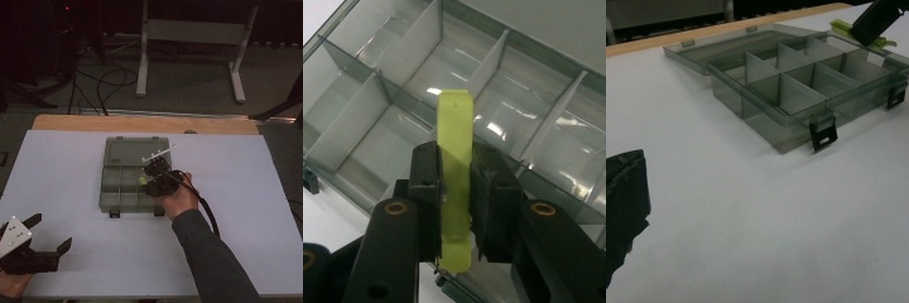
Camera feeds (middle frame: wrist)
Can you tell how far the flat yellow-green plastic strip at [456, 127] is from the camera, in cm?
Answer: 8.9 centimeters
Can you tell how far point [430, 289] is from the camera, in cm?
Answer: 16.0 centimeters
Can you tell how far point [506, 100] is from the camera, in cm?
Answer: 19.1 centimeters
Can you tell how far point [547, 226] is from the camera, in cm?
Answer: 6.7 centimeters
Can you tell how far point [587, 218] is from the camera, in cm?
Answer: 14.2 centimeters
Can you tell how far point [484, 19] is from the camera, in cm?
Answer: 16.4 centimeters
